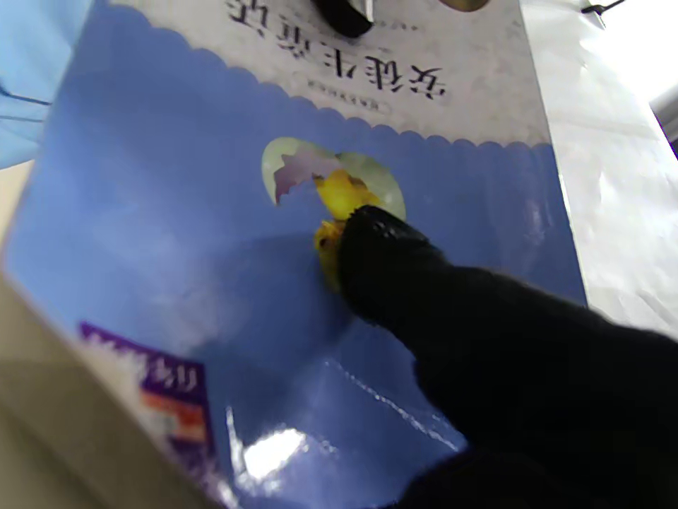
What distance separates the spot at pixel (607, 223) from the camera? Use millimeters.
Approximately 664 millimeters.
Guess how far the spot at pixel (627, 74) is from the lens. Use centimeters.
Approximately 90.3 centimeters.
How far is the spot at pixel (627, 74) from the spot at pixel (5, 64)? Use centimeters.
Approximately 114.3 centimeters.
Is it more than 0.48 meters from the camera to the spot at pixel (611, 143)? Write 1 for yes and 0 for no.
1
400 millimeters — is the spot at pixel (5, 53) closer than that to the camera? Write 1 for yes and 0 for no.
1
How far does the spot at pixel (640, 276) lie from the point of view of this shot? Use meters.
Approximately 0.622 meters.
